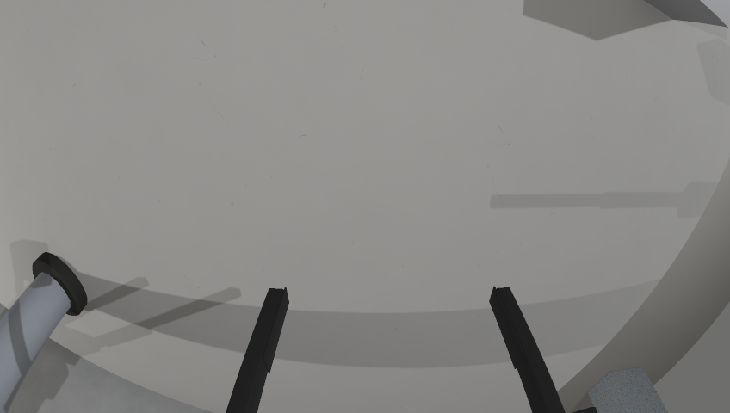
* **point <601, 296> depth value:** 28.4 centimeters
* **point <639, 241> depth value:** 24.8 centimeters
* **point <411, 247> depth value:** 24.1 centimeters
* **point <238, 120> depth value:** 19.1 centimeters
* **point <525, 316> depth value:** 28.8 centimeters
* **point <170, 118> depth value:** 18.7 centimeters
